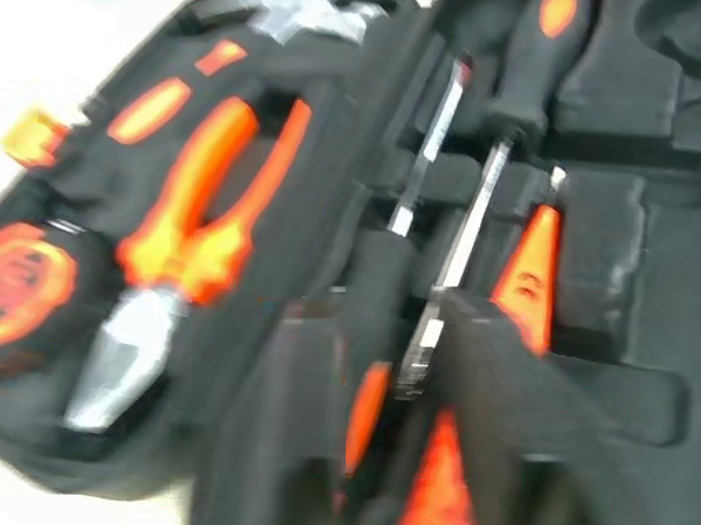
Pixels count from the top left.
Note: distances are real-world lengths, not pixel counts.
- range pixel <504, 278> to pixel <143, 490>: 110mm
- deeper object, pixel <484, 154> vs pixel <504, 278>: pixel <484, 154>
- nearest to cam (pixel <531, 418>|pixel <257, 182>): pixel <531, 418>
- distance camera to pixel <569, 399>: 70mm
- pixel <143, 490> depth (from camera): 141mm
